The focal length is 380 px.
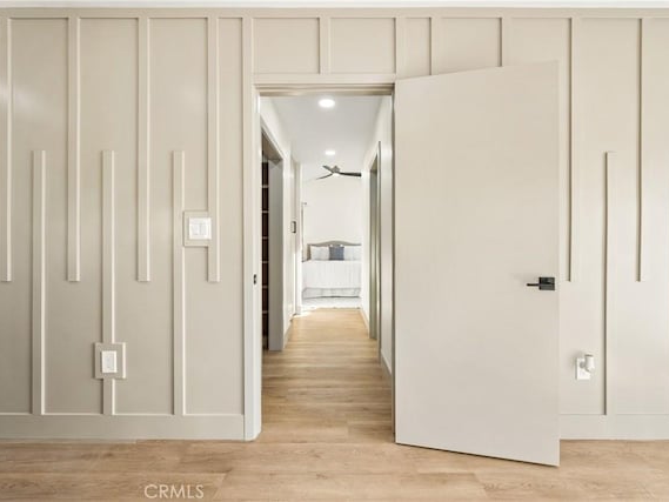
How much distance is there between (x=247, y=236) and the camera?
2237mm

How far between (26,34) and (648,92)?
3594 millimetres

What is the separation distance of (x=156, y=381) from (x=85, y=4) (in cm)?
221

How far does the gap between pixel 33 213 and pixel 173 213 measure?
819mm

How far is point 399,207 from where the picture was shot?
2142 mm

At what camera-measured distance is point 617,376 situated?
222cm

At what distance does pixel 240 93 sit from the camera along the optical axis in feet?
7.33

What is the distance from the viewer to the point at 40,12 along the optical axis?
2.22m

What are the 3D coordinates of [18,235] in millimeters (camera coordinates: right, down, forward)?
(-1850, -90, 2256)

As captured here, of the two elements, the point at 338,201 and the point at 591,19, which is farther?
the point at 338,201

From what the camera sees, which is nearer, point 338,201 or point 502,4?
point 502,4

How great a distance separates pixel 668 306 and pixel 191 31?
318 cm

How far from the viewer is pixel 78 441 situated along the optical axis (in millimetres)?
2212

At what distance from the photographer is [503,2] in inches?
85.6

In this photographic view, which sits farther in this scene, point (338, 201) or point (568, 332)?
point (338, 201)

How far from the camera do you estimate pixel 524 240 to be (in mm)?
1982

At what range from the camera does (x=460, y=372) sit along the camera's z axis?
6.76 ft

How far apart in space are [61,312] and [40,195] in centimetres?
69

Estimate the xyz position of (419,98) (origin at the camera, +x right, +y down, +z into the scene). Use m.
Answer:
(0.46, -0.84, 2.10)

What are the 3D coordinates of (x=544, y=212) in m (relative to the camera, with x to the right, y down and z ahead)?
(1.08, -0.20, 1.97)

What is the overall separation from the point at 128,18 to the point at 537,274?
2672 mm
